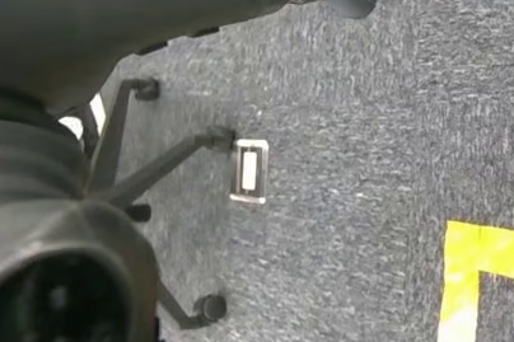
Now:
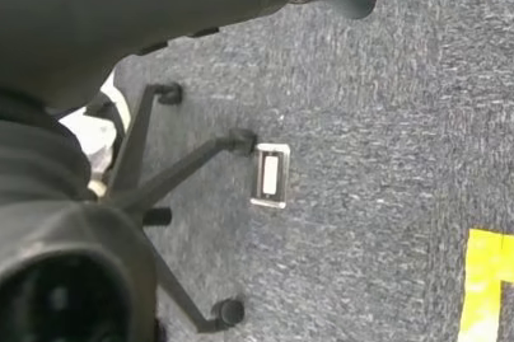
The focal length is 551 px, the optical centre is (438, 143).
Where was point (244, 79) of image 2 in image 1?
[221, 75]
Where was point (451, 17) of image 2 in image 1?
[425, 12]
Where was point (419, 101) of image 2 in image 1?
[396, 95]
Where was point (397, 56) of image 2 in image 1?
[373, 51]
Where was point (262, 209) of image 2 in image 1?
[242, 204]
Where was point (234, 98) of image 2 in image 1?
[211, 94]
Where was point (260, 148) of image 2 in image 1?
[238, 144]
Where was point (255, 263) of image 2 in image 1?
[236, 259]
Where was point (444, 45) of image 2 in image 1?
[419, 40]
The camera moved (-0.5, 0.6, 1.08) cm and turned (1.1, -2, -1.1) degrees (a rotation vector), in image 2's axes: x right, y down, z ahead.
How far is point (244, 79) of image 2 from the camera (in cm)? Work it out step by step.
Match in image 1: (221, 75)
Lens distortion: small
With the camera's turn undone = (221, 75) rotated by (-1.1, 2, 1.1) degrees = (245, 83)
Parallax in y = 83 - 79 = 4 px, too small to triangulate
Estimated depth ~ 106.4 cm
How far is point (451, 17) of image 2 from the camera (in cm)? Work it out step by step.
Match in image 1: (425, 12)
Lens distortion: small
With the camera's turn undone = (425, 12) rotated by (-1.1, 2, 1.1) degrees = (447, 23)
Parallax in y = 23 - 17 = 6 px, too small to triangulate
Estimated depth ~ 74.0 cm
